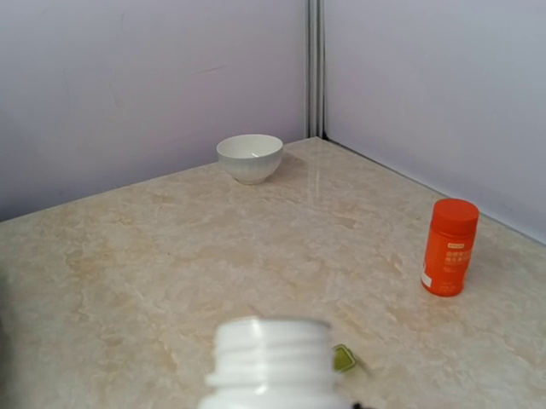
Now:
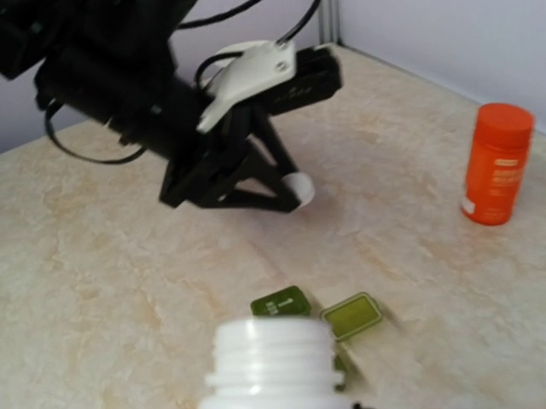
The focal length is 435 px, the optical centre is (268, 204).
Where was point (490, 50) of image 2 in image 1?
[452, 150]
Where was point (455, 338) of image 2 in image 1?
[413, 382]
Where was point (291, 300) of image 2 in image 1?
hidden
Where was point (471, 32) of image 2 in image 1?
[436, 134]
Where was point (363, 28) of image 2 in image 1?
[345, 125]
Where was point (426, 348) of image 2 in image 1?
[390, 389]
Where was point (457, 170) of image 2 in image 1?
[420, 252]
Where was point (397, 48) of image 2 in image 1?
[375, 144]
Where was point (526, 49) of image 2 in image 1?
[482, 150]
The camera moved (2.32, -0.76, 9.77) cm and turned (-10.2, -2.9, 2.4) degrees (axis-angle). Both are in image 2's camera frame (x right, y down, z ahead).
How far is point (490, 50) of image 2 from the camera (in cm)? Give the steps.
Match in image 1: (452, 150)
Lens distortion: too large to triangulate
Estimated depth ≈ 57.1 cm
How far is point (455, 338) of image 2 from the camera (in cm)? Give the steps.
Match in image 1: (413, 382)
Lens distortion: too large to triangulate
Estimated depth ≈ 30.4 cm
